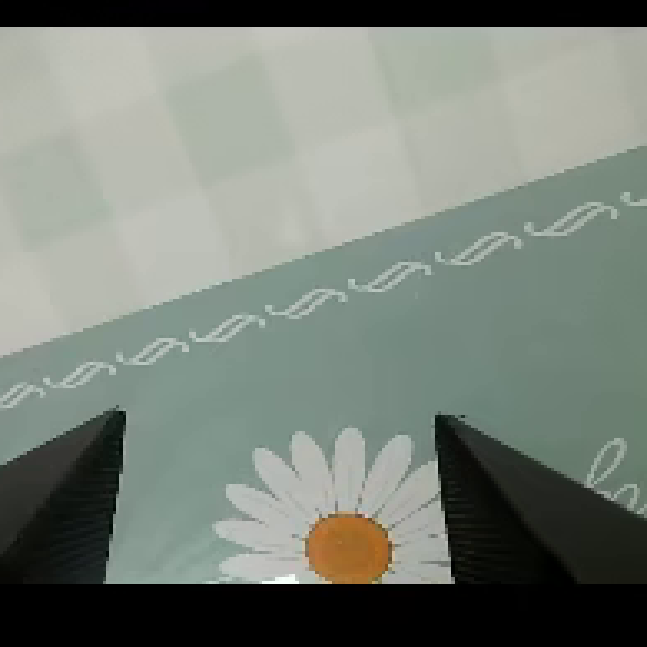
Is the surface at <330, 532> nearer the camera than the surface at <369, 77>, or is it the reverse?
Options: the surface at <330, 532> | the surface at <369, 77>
the surface at <369, 77>
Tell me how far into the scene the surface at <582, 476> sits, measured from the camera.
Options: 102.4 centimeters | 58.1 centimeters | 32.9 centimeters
32.9 centimeters
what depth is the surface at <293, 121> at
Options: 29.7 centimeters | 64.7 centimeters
29.7 centimeters
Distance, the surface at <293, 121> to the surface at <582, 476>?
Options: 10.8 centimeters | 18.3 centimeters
18.3 centimeters
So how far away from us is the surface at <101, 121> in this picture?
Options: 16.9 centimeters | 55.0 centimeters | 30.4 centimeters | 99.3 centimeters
30.4 centimeters
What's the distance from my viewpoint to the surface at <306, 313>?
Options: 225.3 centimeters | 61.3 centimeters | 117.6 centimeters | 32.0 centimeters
32.0 centimeters
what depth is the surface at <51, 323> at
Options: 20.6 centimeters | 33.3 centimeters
33.3 centimeters
